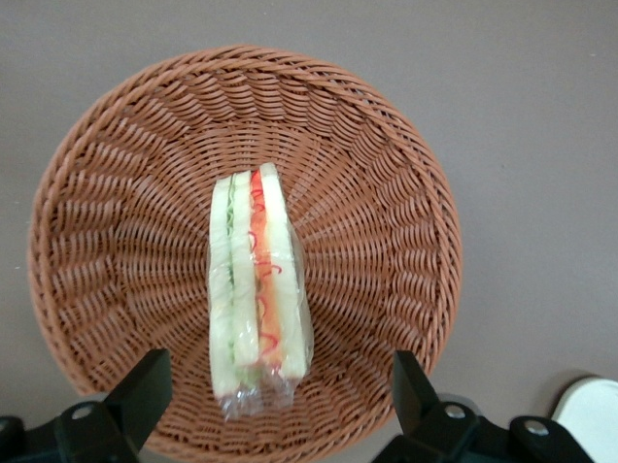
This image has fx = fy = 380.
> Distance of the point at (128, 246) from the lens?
Approximately 11.7 in.
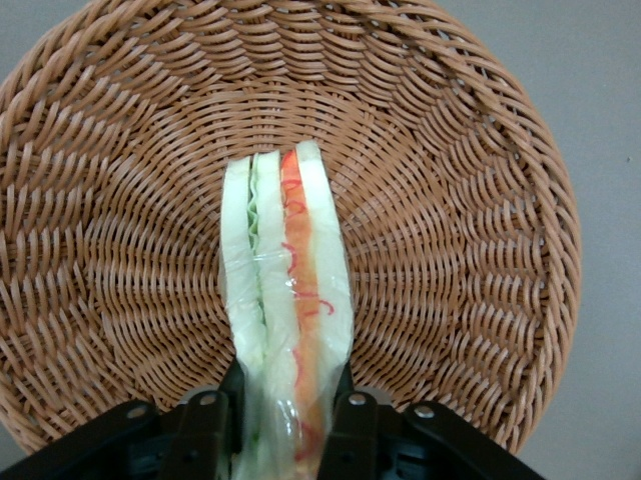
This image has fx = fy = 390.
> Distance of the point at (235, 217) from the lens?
Approximately 6.3 in.
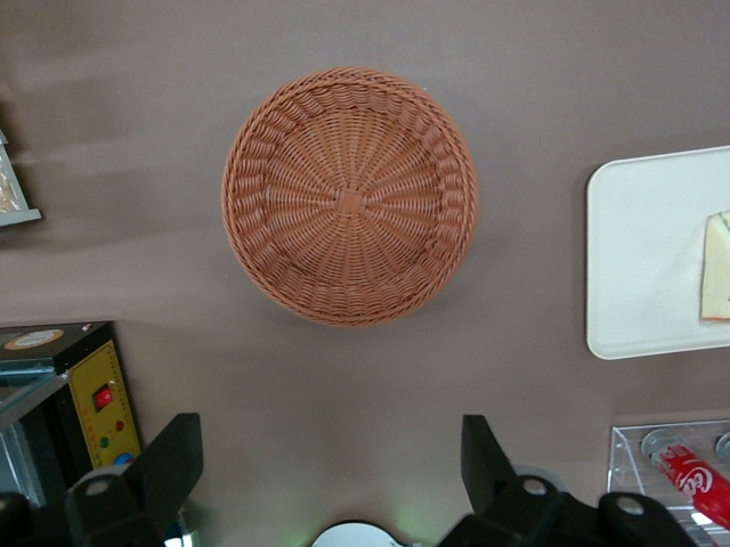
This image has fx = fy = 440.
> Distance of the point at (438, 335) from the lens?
Approximately 23.9 in.
